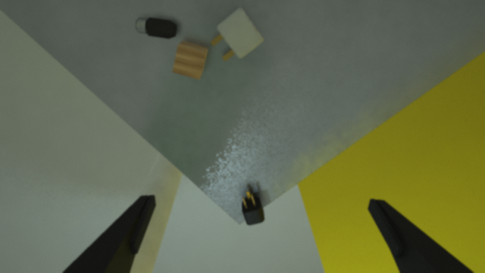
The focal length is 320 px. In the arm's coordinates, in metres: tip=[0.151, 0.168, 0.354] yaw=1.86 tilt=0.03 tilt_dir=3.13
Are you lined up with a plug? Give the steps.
Plug: at (238, 34)
Going straight down, the gripper lands at: (246, 61)
Error right in the image: about -0.011 m
Error up in the image: about 0.033 m
Image right, in the arm's axes = (cos(yaw), sin(yaw)) = (cos(1.86), sin(1.86)) = (-0.285, 0.958)
Image up, in the arm's axes = (-sin(yaw), cos(yaw)) = (-0.958, -0.285)
Move = error right * image right + error up * image up = -0.011 * (-0.285, 0.958) + 0.033 * (-0.958, -0.285) = (-0.028, -0.020) m
New position = tip + move = (0.151, 0.168) + (-0.028, -0.020) = (0.123, 0.148) m
Length of the move = sqrt((-0.028)^2 + (-0.020)^2) = 0.034 m
Lined up (within 0.02 m)? 0.034 >= 0.02, so no
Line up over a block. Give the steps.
Block: at (189, 60)
Going straight down, the gripper lands at: (246, 61)
Error right in the image: about -0.065 m
Error up in the image: about 0.007 m
Image right, in the arm's axes = (cos(yaw), sin(yaw)) = (cos(1.86), sin(1.86)) = (-0.285, 0.958)
Image up, in the arm's axes = (-sin(yaw), cos(yaw)) = (-0.958, -0.285)
Move = error right * image right + error up * image up = -0.065 * (-0.285, 0.958) + 0.007 * (-0.958, -0.285) = (0.012, -0.064) m
New position = tip + move = (0.151, 0.168) + (0.012, -0.064) = (0.163, 0.104) m
Length of the move = sqrt(0.012^2 + (-0.064)^2) = 0.065 m
Lined up before the move (within 0.02 m)? 0.065 >= 0.02, so no
